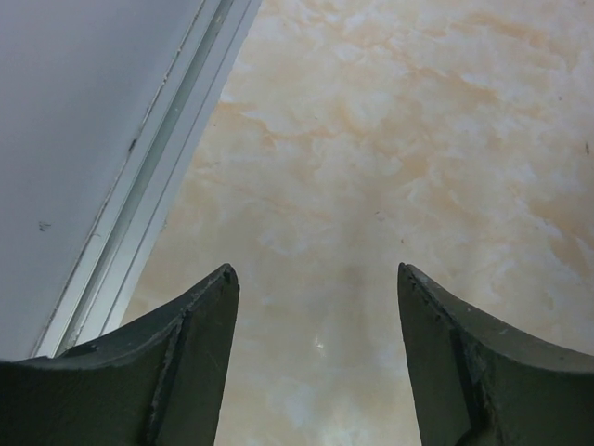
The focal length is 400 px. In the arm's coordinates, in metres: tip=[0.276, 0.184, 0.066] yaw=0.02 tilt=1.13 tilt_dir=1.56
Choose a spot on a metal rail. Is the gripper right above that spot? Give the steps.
Metal rail: pixel (168, 177)
Going straight down, the gripper lands at: (310, 289)
Offset right in the image ≈ -0.077 m
Offset up in the image ≈ 0.059 m
Image right, in the arm's axes = (cos(yaw), sin(yaw)) = (cos(0.02), sin(0.02)) = (1.000, 0.020)
Image up, in the arm's axes = (-sin(yaw), cos(yaw)) = (-0.020, 1.000)
Move = offset right × image right + offset up × image up = -0.077 × (1.000, 0.020) + 0.059 × (-0.020, 1.000) = (-0.078, 0.057) m
Target = tip + move = (0.276, 0.184) + (-0.078, 0.057) = (0.198, 0.241) m
Distance to move = √((-0.078)² + 0.057²) = 0.097 m
Lined up (within 0.02 m)? 0.097 ≥ 0.02, so no
